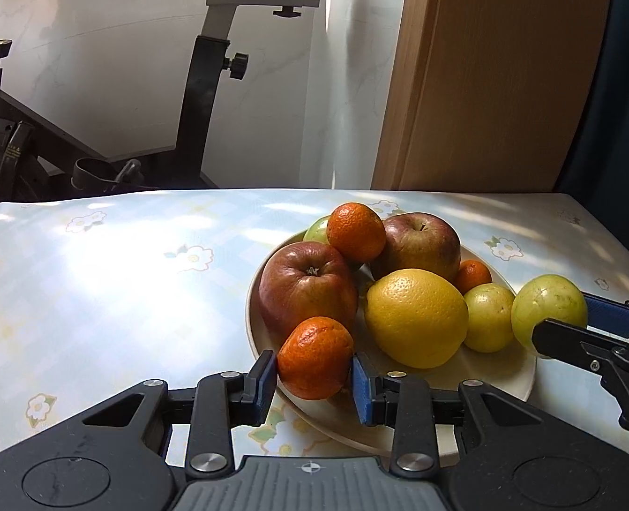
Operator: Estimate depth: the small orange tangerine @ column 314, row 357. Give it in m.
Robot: 0.140
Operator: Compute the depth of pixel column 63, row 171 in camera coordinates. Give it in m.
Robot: 0.595
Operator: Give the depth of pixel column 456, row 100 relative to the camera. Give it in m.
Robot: 0.368
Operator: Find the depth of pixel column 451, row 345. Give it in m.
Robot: 0.181
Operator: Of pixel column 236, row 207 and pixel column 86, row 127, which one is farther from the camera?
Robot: pixel column 86, row 127
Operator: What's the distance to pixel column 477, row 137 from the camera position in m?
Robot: 0.406
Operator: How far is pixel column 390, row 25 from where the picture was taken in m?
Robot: 0.392
